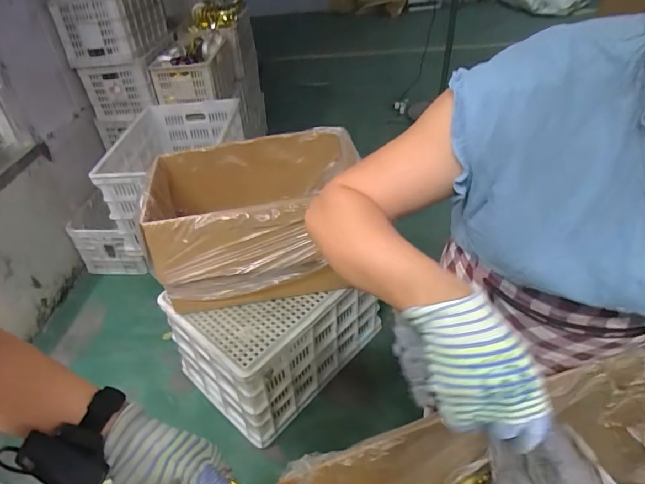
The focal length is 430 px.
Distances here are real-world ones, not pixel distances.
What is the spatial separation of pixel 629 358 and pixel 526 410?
1.619 feet

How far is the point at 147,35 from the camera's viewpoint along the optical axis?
1.816 meters

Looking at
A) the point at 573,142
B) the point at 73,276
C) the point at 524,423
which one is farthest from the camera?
the point at 73,276

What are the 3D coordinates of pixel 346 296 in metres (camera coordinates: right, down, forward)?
(0.068, 0.173, 1.401)

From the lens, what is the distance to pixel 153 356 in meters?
1.728

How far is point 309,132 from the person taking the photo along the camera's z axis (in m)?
1.408

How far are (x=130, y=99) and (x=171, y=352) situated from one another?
3.909ft

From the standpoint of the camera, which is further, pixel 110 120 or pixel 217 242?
pixel 110 120

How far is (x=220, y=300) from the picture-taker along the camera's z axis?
1282mm

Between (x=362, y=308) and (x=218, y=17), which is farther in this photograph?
(x=218, y=17)

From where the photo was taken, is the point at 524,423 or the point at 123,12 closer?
the point at 524,423

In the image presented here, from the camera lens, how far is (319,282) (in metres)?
1.340

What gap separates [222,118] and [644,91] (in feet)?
5.961

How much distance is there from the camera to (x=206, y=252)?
1.137 meters

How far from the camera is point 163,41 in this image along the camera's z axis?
2.011 m

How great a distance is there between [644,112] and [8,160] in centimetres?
219.3

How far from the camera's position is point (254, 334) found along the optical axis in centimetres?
127.2

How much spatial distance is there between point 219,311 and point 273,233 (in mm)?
371

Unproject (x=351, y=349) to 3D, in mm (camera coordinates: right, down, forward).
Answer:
(99, 404, 1655)

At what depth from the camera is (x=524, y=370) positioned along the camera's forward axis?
355 millimetres

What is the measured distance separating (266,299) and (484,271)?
79.1 centimetres

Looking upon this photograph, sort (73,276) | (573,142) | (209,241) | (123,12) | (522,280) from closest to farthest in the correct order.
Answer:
1. (573,142)
2. (522,280)
3. (209,241)
4. (123,12)
5. (73,276)

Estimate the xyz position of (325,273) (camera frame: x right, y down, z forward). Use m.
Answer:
(0.003, 0.095, 1.320)
